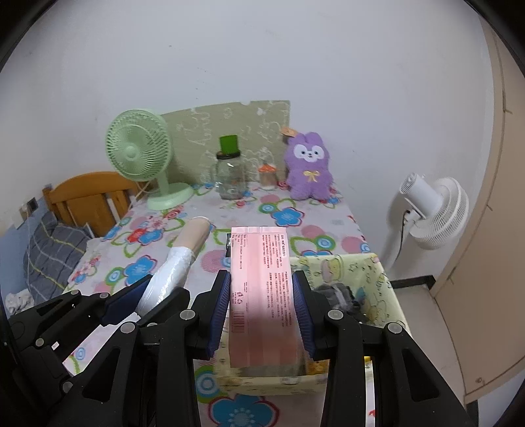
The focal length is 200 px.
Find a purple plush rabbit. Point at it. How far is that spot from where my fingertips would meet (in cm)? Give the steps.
Where the fingertips would meet: pixel (262, 281), depth ~ 12.9 cm
Purple plush rabbit: pixel (308, 166), depth ~ 54.2 cm
Forward = object depth - fingertip depth = 54.2 - 12.9 = 41.3 cm
Right of the fingertips ~ 13.4 cm
Down from the fingertips ~ -20.2 cm
Straight-line distance = sqrt(forward**2 + right**2 + down**2) = sqrt(41.3**2 + 13.4**2 + (-20.2)**2) = 47.9 cm
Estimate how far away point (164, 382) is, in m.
0.042
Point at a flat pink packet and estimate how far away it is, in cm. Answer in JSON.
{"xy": [261, 296], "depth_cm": 11.2}
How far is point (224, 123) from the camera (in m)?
0.595
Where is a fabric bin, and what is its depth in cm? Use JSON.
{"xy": [377, 273], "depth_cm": 22.2}
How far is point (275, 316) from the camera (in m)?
0.106
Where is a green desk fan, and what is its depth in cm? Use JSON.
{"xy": [141, 151], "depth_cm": 43.0}
